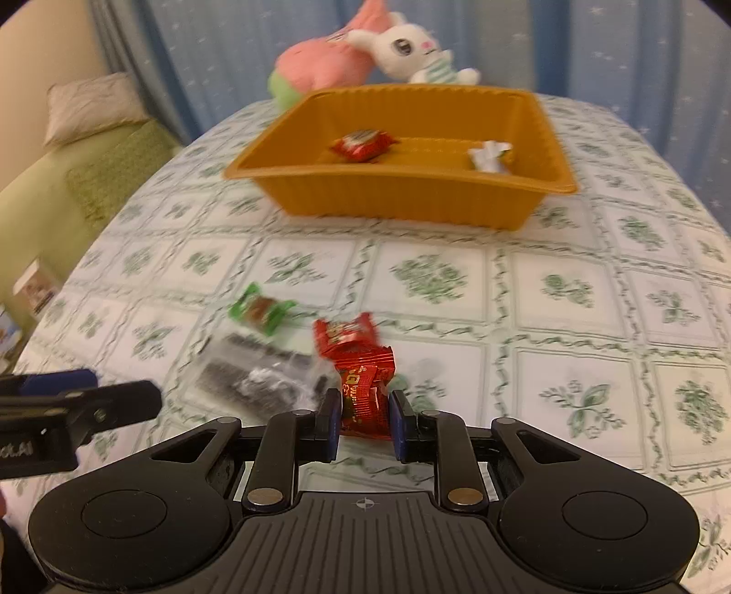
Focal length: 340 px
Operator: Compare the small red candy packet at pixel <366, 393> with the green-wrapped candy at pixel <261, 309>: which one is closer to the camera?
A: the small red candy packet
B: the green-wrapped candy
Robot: A
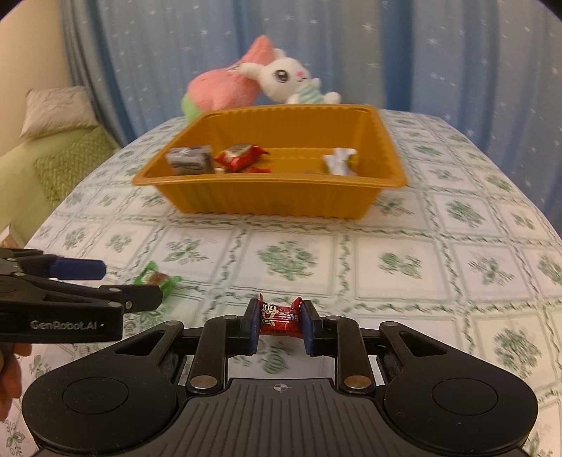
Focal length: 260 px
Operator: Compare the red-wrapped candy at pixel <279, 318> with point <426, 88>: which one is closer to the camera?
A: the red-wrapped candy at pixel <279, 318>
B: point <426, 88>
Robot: A
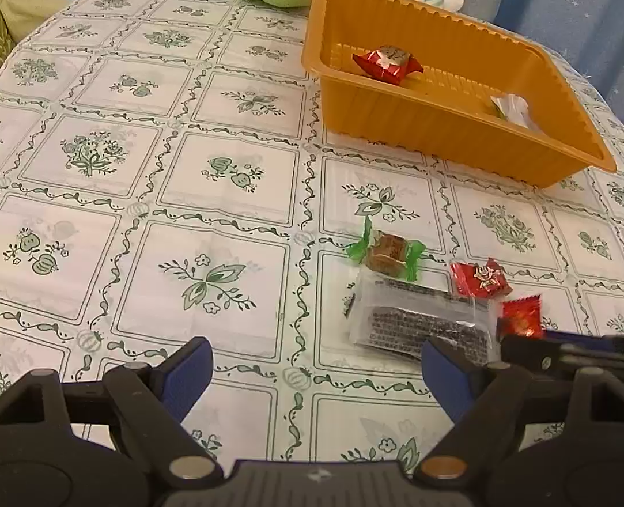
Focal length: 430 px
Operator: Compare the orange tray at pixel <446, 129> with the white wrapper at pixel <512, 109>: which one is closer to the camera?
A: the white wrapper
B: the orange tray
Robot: B
